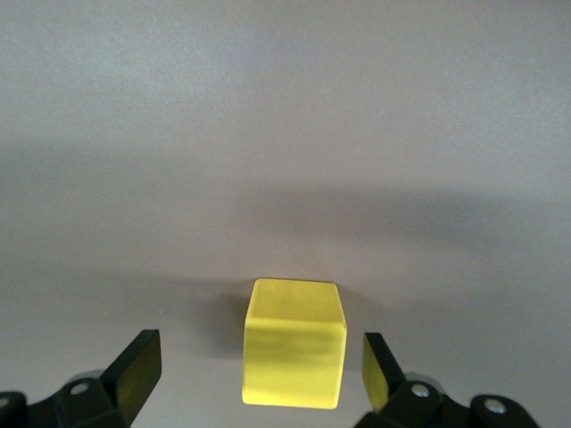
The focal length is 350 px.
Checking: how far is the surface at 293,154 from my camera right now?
Approximately 19.3 centimetres.
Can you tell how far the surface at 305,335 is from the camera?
Approximately 16.0 centimetres.
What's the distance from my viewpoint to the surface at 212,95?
Approximately 18.7 centimetres.
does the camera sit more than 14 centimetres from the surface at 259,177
Yes.
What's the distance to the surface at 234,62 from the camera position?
Approximately 18.3 centimetres.
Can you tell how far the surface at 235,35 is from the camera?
Approximately 18.0 centimetres.
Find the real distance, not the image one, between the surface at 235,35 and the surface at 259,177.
Approximately 7.6 centimetres.
